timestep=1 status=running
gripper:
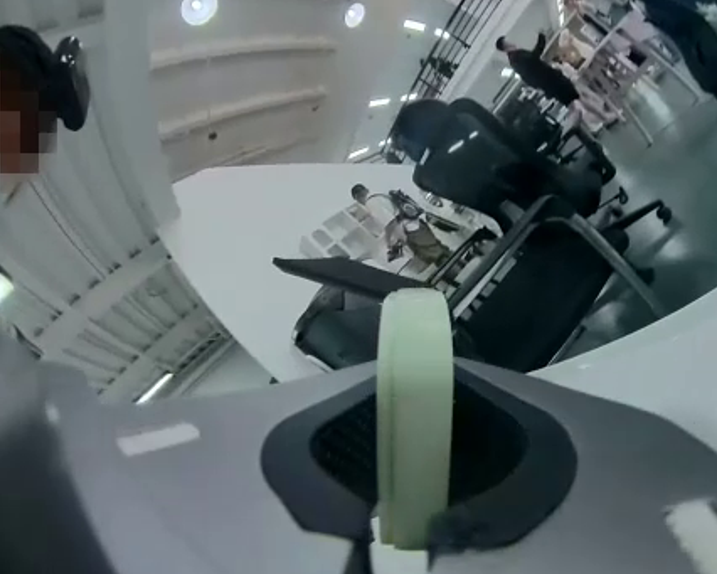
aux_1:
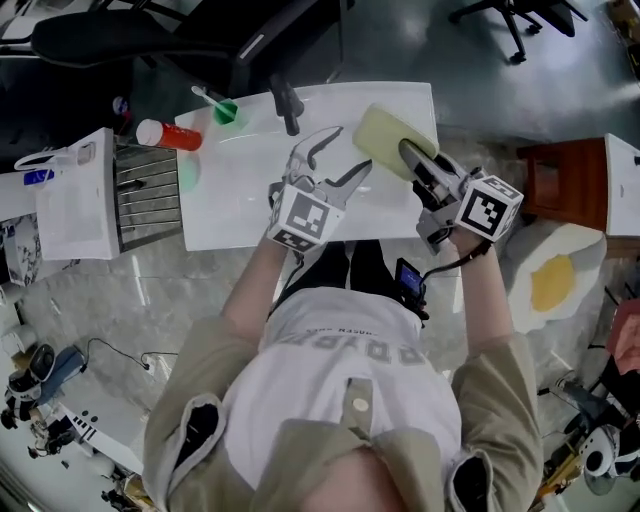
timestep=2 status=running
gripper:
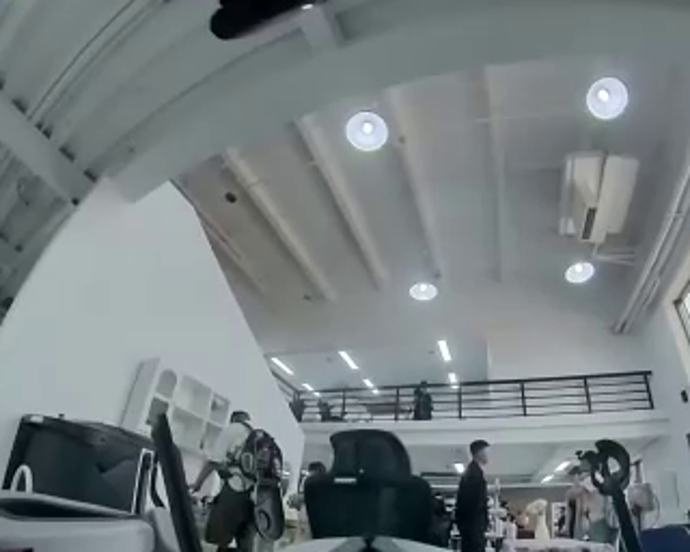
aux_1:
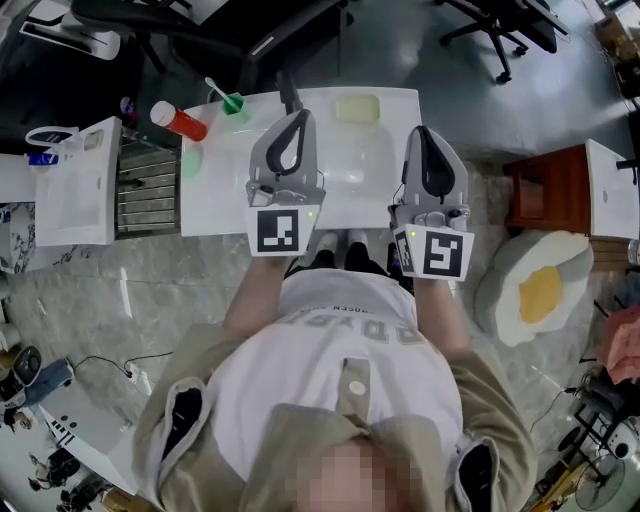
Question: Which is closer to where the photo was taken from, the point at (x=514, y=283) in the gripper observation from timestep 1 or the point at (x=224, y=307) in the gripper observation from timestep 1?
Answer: The point at (x=514, y=283) in the gripper observation from timestep 1, by the look of it.

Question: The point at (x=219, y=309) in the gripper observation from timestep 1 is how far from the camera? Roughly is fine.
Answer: 1.7 m or so.

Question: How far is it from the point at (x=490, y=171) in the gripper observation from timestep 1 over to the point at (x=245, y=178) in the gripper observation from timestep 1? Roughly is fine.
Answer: Around 3.3 m.

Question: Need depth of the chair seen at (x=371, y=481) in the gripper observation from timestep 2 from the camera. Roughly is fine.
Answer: Roughly 0.8 m from the viewpoint.

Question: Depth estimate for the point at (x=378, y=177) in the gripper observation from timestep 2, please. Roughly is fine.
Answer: Close to 5.8 m.

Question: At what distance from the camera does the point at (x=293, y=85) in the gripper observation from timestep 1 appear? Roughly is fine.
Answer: I'd estimate 5.3 m.

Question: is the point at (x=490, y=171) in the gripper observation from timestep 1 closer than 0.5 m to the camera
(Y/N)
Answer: N

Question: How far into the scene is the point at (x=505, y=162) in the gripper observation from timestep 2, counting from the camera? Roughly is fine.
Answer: 4.7 m or so.

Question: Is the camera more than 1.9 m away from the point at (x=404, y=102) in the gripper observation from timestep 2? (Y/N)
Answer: Y

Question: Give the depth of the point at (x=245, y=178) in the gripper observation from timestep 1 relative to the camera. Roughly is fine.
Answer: About 3.2 m from the camera.

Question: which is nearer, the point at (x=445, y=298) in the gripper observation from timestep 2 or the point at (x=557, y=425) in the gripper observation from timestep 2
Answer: The point at (x=557, y=425) in the gripper observation from timestep 2 is nearer.

